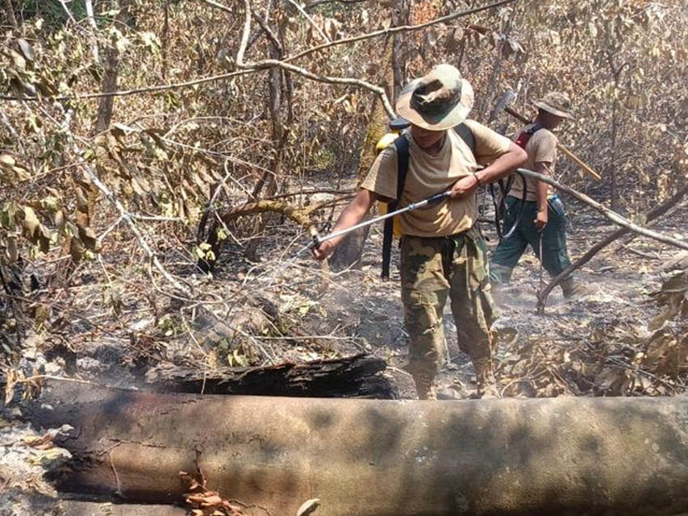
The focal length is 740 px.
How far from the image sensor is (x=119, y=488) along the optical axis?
2501mm

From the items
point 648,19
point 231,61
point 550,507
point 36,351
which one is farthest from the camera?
point 648,19

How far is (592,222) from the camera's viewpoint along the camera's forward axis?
7.35 meters

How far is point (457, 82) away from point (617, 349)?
66.7 inches

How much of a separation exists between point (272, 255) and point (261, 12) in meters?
1.93

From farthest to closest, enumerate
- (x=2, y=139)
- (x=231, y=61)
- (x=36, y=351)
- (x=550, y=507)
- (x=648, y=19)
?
(x=648, y=19), (x=231, y=61), (x=36, y=351), (x=2, y=139), (x=550, y=507)

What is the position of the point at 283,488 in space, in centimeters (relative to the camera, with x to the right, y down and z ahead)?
(-20, 75, 238)

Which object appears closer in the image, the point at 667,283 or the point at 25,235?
the point at 25,235

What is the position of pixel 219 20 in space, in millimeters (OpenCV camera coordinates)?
(-1015, -1941, 5980)

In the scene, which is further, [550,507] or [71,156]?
[71,156]

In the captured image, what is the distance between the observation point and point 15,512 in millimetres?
2646

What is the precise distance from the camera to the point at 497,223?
387 cm

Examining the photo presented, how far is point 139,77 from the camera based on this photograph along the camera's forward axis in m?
5.21

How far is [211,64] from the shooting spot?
5.58 metres

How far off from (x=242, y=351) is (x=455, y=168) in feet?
4.95

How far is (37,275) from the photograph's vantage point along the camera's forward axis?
4484mm

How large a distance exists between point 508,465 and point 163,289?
2064 millimetres

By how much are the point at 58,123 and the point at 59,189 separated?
2.07ft

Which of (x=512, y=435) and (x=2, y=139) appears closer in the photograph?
(x=512, y=435)

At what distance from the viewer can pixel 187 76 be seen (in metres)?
5.78

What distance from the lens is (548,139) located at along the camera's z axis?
15.3 feet

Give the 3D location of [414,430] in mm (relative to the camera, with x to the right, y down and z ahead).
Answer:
(222, 550, 2391)

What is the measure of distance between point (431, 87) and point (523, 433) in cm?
142
